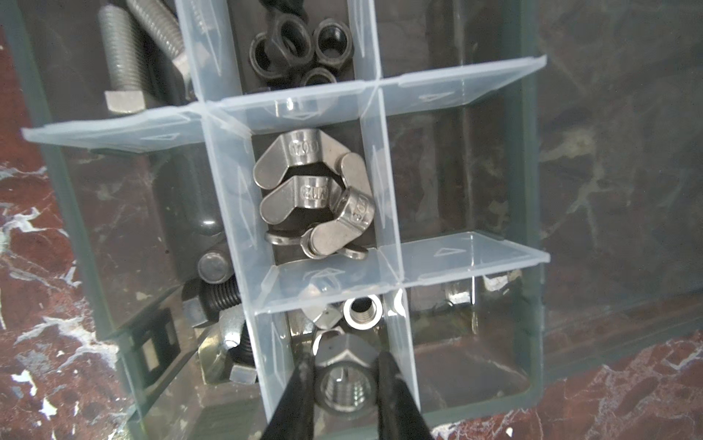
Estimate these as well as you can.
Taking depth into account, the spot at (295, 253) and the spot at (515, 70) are 13.1 centimeters apart.
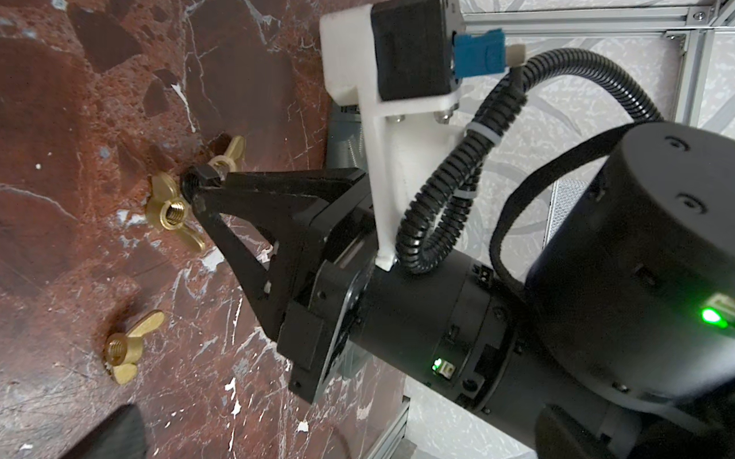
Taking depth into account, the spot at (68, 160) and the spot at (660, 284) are 21.0 centimeters apart.
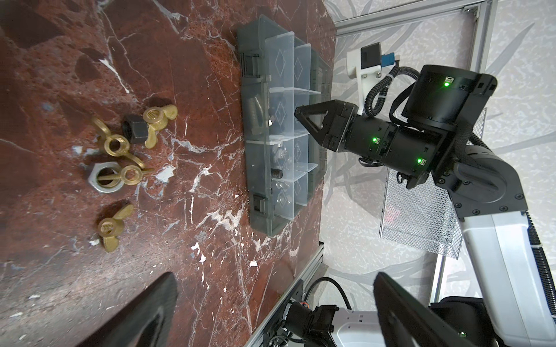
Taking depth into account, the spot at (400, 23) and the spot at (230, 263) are 75.6 centimeters apart.
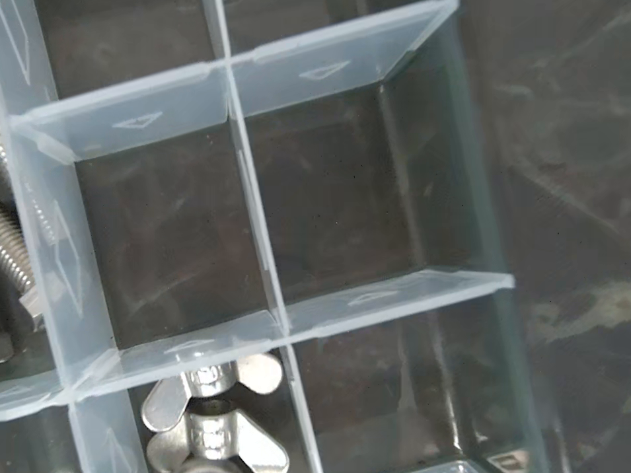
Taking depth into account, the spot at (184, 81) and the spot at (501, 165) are 13.4 centimeters apart.
